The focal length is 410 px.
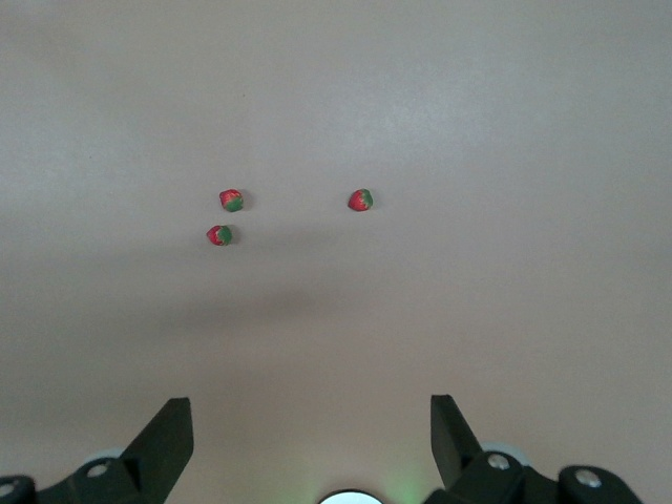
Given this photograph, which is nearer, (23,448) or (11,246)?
(11,246)

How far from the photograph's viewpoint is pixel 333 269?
631mm

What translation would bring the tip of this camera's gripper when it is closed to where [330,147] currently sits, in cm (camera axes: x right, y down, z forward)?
(-0.1, -21.5, 42.9)

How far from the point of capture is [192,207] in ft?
2.02

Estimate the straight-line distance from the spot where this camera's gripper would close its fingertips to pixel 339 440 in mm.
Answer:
588

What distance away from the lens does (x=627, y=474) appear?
0.70m

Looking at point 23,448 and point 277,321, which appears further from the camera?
point 23,448

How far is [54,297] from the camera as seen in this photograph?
2.124 ft

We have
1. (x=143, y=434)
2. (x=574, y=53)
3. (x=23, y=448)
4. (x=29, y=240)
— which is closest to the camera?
(x=143, y=434)

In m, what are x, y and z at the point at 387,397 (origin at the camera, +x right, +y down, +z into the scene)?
(0.082, 0.239, 0.674)

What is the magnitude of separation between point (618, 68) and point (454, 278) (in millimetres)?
373

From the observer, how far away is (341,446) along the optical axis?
695 millimetres

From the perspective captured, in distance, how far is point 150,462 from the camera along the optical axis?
11.8 cm

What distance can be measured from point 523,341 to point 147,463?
64.5 centimetres

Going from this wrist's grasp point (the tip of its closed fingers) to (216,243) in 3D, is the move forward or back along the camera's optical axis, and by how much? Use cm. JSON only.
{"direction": "forward", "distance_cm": 44.0}

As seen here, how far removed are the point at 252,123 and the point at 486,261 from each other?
40.8cm

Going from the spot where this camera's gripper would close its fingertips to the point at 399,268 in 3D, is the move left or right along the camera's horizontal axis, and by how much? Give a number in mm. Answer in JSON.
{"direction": "right", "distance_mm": 105}

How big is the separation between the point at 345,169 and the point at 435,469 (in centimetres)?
53.4

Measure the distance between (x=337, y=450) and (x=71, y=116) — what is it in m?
0.68

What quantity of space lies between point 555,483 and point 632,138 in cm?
64.8

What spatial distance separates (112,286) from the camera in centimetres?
64.2

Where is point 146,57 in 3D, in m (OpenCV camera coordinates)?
(-0.272, -0.279, 0.571)

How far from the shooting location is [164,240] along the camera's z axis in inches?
24.65

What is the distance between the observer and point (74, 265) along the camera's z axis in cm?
63.6

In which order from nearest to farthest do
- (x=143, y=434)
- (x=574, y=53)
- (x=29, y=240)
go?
(x=143, y=434), (x=574, y=53), (x=29, y=240)

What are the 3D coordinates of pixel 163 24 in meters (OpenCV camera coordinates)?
(-0.245, -0.320, 0.562)

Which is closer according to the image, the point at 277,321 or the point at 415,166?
the point at 415,166
